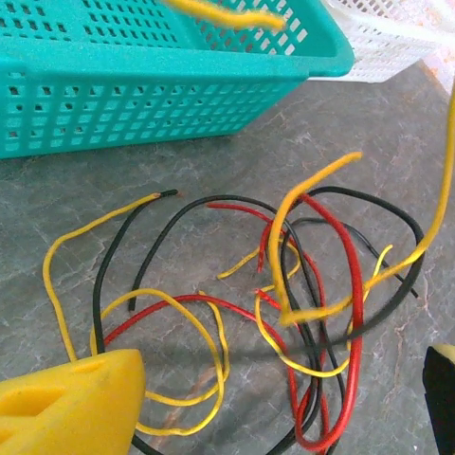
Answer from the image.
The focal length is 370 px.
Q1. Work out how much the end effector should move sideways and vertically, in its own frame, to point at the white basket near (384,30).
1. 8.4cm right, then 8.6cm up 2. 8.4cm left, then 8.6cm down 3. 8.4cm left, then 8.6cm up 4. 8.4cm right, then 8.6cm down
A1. 1.

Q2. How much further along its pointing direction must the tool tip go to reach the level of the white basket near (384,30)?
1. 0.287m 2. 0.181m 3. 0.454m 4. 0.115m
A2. 1.

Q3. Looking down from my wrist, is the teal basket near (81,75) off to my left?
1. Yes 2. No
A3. 1.

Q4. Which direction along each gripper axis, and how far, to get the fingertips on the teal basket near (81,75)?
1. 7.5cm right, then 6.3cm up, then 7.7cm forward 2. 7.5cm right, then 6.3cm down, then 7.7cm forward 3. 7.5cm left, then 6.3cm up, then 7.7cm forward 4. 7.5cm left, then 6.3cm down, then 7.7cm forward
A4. 3.

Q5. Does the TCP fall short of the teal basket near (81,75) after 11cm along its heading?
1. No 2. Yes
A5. 1.

